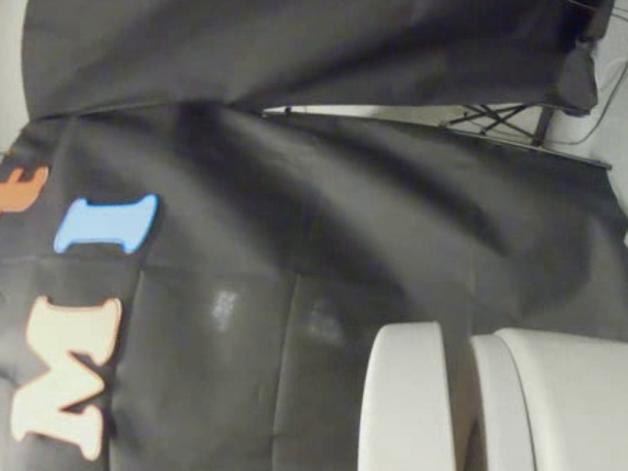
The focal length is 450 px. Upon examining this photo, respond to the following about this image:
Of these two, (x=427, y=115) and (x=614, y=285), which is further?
(x=427, y=115)

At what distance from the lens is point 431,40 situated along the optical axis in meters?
0.912

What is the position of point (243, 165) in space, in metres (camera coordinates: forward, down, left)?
(0.959, -0.175, 0.158)

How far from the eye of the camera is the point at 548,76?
945mm

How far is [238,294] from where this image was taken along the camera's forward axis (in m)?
0.802

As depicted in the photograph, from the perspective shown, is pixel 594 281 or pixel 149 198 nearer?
pixel 594 281

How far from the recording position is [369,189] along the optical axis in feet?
2.835

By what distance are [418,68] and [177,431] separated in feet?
3.178

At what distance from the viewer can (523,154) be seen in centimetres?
86.4

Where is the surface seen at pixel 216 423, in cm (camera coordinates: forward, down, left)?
(70.0, 33.8, 18.7)

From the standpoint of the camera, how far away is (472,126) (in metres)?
1.121

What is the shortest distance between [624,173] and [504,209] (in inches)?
9.92

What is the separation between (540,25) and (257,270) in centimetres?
85.3

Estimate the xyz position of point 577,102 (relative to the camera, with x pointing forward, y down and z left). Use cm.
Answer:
(94.0, -41.5, -58.4)

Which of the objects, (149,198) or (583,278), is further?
(149,198)

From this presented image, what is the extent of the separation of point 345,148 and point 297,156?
10.0cm

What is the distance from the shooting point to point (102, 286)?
2.816ft

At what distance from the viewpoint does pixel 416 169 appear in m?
0.894

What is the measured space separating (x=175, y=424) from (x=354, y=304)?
0.398m

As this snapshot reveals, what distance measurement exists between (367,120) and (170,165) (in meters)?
0.438

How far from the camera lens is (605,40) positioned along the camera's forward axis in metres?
0.844
